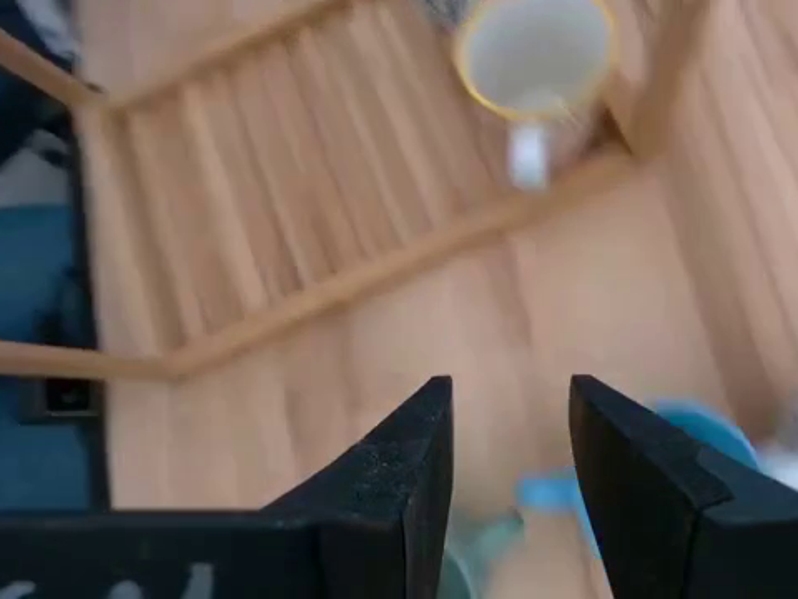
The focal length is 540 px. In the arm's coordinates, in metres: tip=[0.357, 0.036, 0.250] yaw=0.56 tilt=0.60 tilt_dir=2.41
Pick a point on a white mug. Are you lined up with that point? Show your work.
White mug: pixel (534, 44)
Where the gripper would land if lowered straight down: (555, 413)
Error right in the image ≈ -0.002 m
Error up in the image ≈ 0.197 m
Image right, in the arm's axes = (cos(yaw), sin(yaw)) = (cos(0.56), sin(0.56)) = (0.847, 0.531)
Image up, in the arm's axes = (-sin(yaw), cos(yaw)) = (-0.531, 0.847)
Move = error right · image right + error up · image up = -0.002 · (0.847, 0.531) + 0.197 · (-0.531, 0.847) = (-0.106, 0.166) m
Goal = tip + move = (0.357, 0.036) + (-0.106, 0.166) = (0.251, 0.202) m
Distance to move = √((-0.106)² + 0.166²) = 0.197 m
Lined up (within 0.02 m)? 0.197 ≥ 0.02, so no
